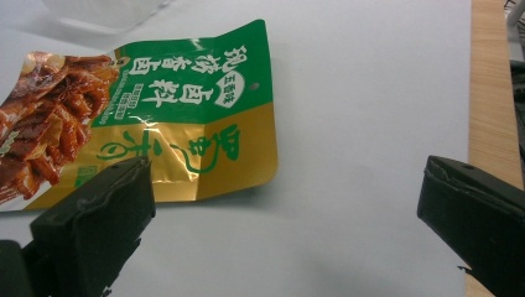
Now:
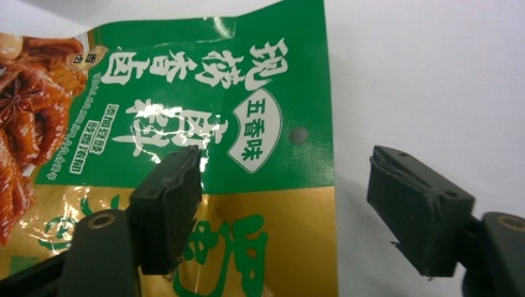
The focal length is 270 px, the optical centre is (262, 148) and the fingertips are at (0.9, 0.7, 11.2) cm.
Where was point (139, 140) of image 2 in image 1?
[159, 99]
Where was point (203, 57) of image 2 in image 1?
[195, 58]
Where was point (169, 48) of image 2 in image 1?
[172, 55]
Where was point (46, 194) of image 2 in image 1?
[100, 131]
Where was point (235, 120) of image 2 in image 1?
[217, 87]
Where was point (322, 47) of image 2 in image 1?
[266, 47]
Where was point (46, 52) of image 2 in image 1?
[85, 63]
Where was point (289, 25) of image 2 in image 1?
[246, 38]
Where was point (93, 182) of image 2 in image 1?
[131, 122]
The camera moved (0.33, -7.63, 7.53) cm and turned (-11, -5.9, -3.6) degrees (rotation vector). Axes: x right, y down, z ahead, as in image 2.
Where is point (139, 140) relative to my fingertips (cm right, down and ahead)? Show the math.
In image 1: (159, 99)
Lens distortion: small
Without the rotation = (159, 99) rotated by (11, 5.9, 3.6) degrees = (190, 40)
Disparity in y = 40 − 140 = -100 px
Pixels from centre = 40 − 148 = -108 px
Depth = (focal length × move down − pixels from centre × move ahead) / disparity = (270 × (-7.63) − (-108) × 7.53) / (-100) = (-2060.1 − (-813.24)) / (-100) = -1246.86 / (-100) = 12.5 cm
Right of the camera = (x − centre x) × depth / focal length = (139 − 262) × 12.5 / 270 = -5.7 cm
Down from the camera = (y − centre y) × depth / focal length = (140 − 148) × 12.5 / 270 = -0.4 cm
From the fingertips = (right, down, depth) − fingertips = (-5.7, -0.4, 12.5) − (0.9, 0.7, 11.2) = (-6.6, -1.1, 1.3) cm
Would the fingertips close on that exact spot? no
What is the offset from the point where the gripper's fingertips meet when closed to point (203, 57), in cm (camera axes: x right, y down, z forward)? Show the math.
In image 1: (195, 58)
Lens distortion: small
Without the rotation = (195, 58) rotated by (11, 5.9, 3.6) degrees = (227, -5)
Disparity in y = -5 − 57 = -62 px
Pixels from centre = -5 − 148 = -153 px
Depth = (focal length × move down − pixels from centre × move ahead) / disparity = (270 × (-7.63) − (-153) × 7.53) / (-62) = (-2060.1 − (-1152.09)) / (-62) = -908.01 / (-62) = 14.6 cm
Right of the camera = (x − centre x) × depth / focal length = (203 − 262) × 14.6 / 270 = -3.2 cm
Down from the camera = (y − centre y) × depth / focal length = (57 − 148) × 14.6 / 270 = -4.9 cm
From the fingertips = (right, down, depth) − fingertips = (-3.2, -4.9, 14.6) − (0.9, 0.7, 11.2) = (-4.1, -5.6, 3.4) cm
Would the fingertips close on that exact spot? no
